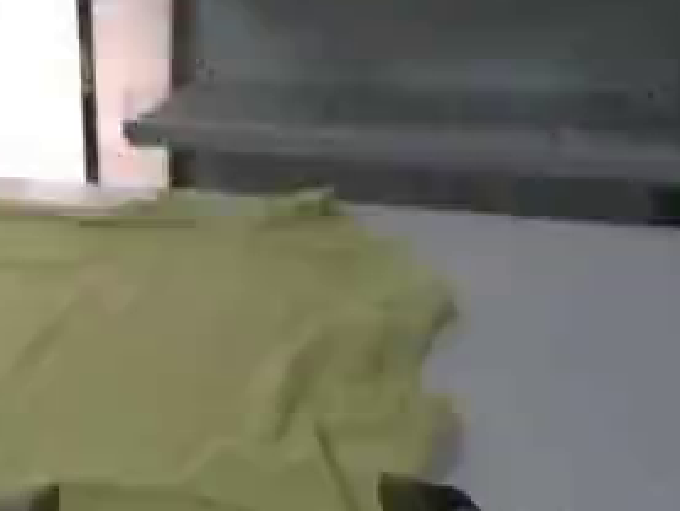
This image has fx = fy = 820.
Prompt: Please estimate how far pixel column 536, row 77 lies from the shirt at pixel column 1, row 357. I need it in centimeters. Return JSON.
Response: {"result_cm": 130.9}

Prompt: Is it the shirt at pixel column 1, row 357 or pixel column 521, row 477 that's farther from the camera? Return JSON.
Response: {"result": "shirt at pixel column 1, row 357"}

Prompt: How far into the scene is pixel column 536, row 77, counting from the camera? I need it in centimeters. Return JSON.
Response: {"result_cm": 155.6}

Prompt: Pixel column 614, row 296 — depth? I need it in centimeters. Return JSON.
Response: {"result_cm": 54.6}

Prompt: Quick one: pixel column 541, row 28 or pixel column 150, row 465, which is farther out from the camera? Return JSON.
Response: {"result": "pixel column 541, row 28"}

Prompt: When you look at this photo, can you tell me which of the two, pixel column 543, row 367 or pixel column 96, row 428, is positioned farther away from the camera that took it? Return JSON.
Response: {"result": "pixel column 543, row 367"}

